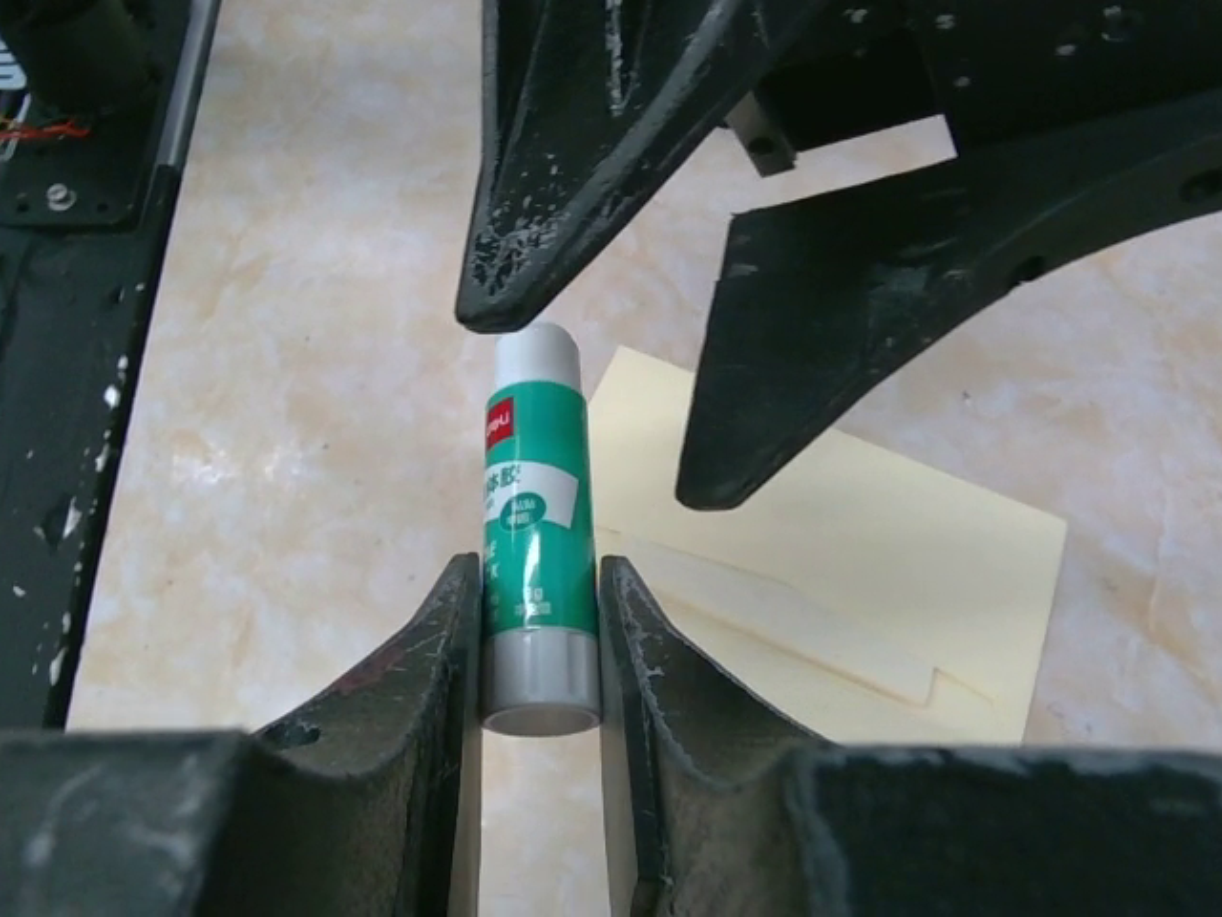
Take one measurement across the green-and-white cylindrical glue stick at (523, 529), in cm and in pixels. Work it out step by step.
Physical size ≈ 1.8 cm
Opposite edges: (484, 529), (590, 529)
Size in the image = 590 - 484 = 106 px
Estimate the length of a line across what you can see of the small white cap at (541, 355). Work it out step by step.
Physical size ≈ 1.6 cm
Opposite edges: (497, 354), (579, 356)
Size in the image = √((579 - 497)² + (356 - 354)²) = 82 px
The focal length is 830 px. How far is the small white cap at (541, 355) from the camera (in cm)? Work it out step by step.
Distance from the camera = focal length · physical size / size in the image = 830 · 1.6 / 82 = 16.2 cm
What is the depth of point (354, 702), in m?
0.084
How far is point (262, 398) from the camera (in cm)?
38.8
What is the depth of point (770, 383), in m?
0.166
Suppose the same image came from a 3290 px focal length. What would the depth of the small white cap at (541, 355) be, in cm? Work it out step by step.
Distance from the camera = focal length · physical size / size in the image = 3290 · 1.6 / 82 = 64.2 cm
